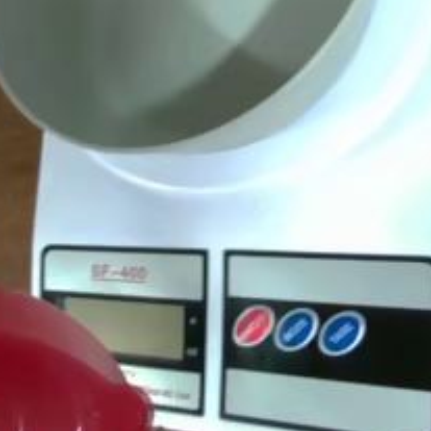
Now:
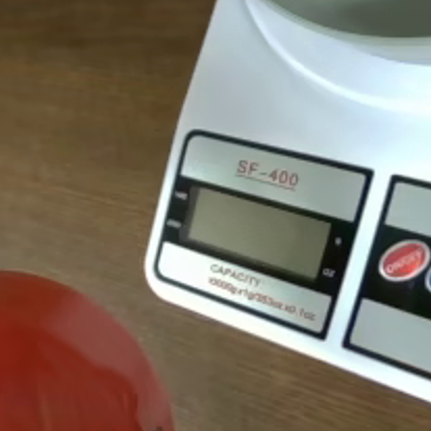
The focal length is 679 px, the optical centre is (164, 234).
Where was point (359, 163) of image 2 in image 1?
[193, 246]
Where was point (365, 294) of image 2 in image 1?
[228, 364]
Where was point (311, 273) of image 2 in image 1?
[177, 356]
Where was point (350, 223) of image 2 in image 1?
[200, 302]
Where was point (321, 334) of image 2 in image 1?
[199, 410]
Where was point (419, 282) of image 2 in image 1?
[270, 342]
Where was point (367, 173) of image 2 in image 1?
[203, 253]
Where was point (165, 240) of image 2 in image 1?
hidden
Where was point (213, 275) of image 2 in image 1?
hidden
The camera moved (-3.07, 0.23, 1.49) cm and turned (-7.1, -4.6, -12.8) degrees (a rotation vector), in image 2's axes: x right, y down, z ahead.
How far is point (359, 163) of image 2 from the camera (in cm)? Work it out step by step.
In image 1: (193, 246)
Lens distortion: small
With the camera's turn undone = (193, 246) rotated by (7.1, 4.6, 12.8) degrees = (254, 174)
Parallax in x = 254 − 359 = -105 px
Pixels from centre = 254 − 164 = 90 px
Depth = (focal length × move right − pixels from centre × move ahead) ÷ parallax = (679 × (-3.07) − 90 × 1.49) ÷ (-105) = (-2084.53 − 134.1) ÷ (-105) = -2218.63 ÷ (-105) = 21.1 cm
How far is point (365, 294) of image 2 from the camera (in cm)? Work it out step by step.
In image 1: (228, 364)
Lens distortion: small
With the camera's turn undone = (228, 364) rotated by (7.1, 4.6, 12.8) degrees = (261, 297)
Parallax in x = 261 − 365 = -104 px
Pixels from centre = 261 − 164 = 97 px
Depth = (focal length × move right − pixels from centre × move ahead) ÷ parallax = (679 × (-3.07) − 97 × 1.49) ÷ (-104) = (-2084.53 − 144.53) ÷ (-104) = -2229.06 ÷ (-104) = 21.4 cm
